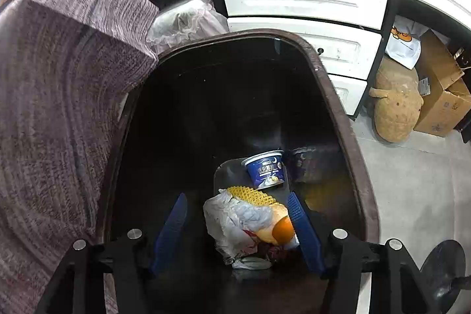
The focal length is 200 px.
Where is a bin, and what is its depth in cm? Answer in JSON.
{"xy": [349, 136], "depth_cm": 13.4}
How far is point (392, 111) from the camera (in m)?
0.537
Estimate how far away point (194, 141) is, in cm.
36.2
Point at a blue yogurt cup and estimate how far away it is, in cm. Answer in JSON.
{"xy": [265, 170], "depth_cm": 38.0}
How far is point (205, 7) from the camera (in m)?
0.462
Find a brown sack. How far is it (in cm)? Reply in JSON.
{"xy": [395, 103], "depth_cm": 52.2}
